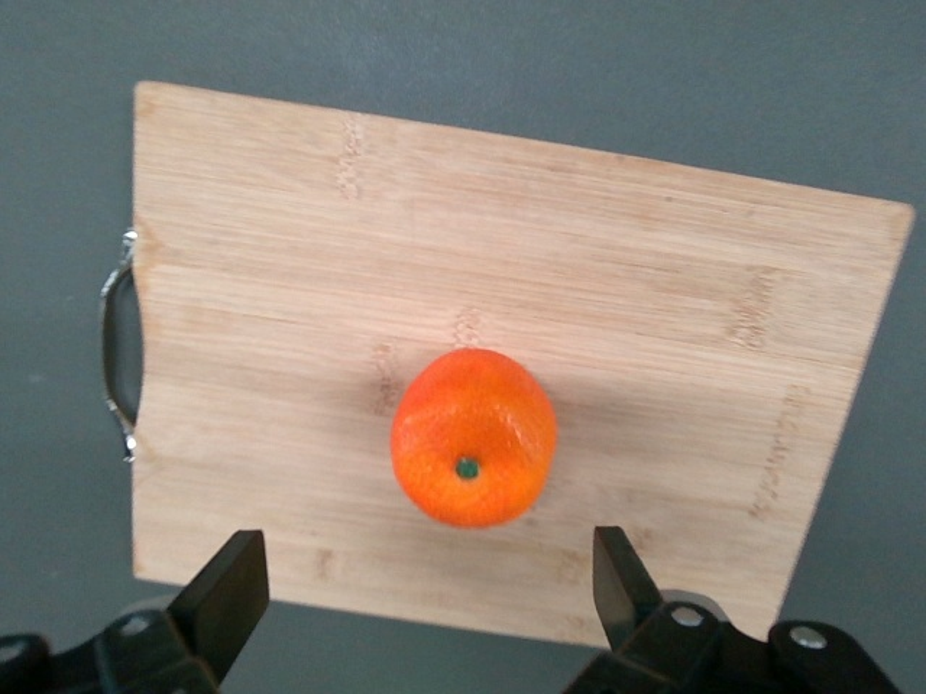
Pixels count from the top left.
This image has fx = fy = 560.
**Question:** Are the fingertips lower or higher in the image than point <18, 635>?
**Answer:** Higher

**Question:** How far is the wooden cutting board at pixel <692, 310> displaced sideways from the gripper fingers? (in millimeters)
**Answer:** right by 109

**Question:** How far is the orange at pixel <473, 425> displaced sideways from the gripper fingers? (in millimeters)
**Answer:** right by 13

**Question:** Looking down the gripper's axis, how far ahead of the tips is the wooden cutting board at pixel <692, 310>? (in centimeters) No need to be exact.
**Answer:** 9

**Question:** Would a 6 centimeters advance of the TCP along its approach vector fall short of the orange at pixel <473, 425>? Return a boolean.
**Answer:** False

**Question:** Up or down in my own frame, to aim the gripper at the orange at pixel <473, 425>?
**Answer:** up

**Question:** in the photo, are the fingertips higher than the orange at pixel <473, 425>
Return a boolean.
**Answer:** False

